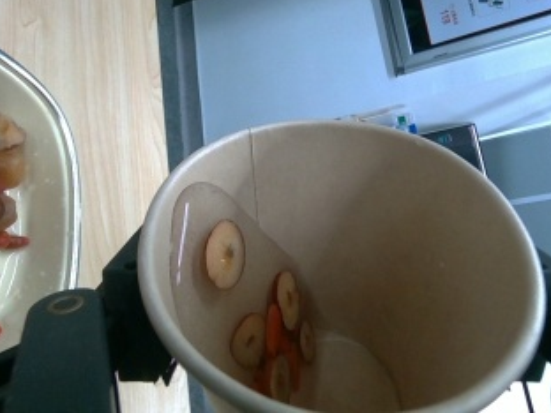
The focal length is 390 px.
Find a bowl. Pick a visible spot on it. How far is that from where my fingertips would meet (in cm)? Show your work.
Where the fingertips would meet: pixel (313, 223), depth ~ 11.2 cm
Bowl: pixel (362, 210), depth ~ 11.6 cm
Forward = object depth - fingertip depth = 11.6 - 11.2 = 0.4 cm
Right of the fingertips ~ 1.5 cm
Down from the fingertips ~ -0.4 cm
Total distance = sqrt(forward**2 + right**2 + down**2) = sqrt(0.4**2 + 1.5**2 + (-0.4)**2) = 1.6 cm
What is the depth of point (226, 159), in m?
0.093
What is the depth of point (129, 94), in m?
0.434
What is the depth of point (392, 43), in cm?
142.5
